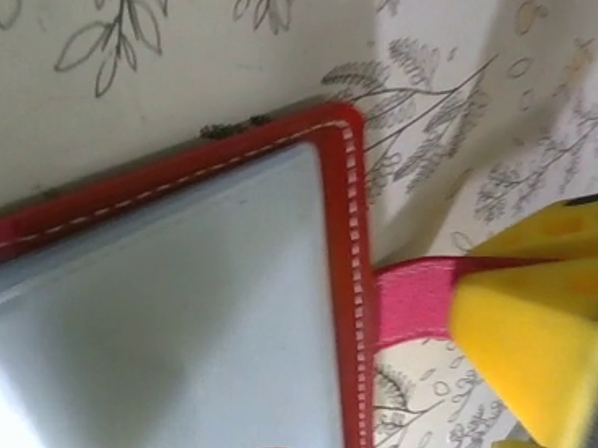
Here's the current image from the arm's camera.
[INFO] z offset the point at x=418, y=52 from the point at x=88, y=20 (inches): 2
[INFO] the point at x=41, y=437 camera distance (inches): 3
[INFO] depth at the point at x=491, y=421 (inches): 9
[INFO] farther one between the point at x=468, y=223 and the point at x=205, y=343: point at x=468, y=223
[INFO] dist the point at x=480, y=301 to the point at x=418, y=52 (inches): 2
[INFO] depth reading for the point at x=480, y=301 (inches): 5
